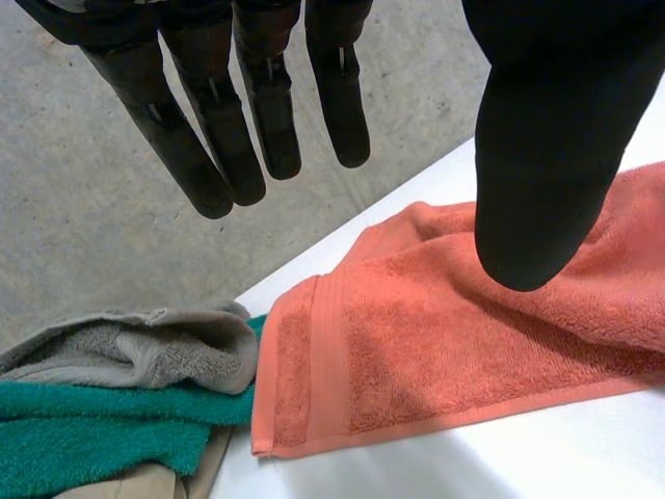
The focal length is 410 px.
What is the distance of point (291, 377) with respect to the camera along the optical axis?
30.6 cm

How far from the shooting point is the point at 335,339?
31.5 centimetres

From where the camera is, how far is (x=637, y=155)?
1.255 feet

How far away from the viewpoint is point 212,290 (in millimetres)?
618

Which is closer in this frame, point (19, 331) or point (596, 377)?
point (596, 377)

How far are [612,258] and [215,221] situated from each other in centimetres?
49.6

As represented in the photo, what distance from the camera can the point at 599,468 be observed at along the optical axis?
0.581 feet

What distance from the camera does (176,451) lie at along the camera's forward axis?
0.254 m

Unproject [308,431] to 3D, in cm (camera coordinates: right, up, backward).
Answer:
(-1.7, -12.1, -27.6)

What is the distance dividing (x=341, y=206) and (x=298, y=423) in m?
0.431

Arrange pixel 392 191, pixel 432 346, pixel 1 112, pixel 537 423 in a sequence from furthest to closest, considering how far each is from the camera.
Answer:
1. pixel 392 191
2. pixel 1 112
3. pixel 432 346
4. pixel 537 423

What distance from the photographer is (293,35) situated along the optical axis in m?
0.587

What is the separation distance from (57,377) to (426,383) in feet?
0.752

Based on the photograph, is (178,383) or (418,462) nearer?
(418,462)

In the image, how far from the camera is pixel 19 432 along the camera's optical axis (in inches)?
8.53

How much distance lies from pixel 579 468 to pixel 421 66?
0.631m

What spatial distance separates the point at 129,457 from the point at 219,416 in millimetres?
65

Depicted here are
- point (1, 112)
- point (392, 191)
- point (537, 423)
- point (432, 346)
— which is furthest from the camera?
point (392, 191)

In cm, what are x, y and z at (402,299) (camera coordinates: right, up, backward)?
(5.4, -3.7, -32.1)

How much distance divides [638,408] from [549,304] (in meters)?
0.067

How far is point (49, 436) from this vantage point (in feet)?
0.729

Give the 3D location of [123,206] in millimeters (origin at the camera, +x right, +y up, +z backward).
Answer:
(-287, 64, -554)

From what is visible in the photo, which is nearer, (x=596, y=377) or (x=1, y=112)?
(x=596, y=377)
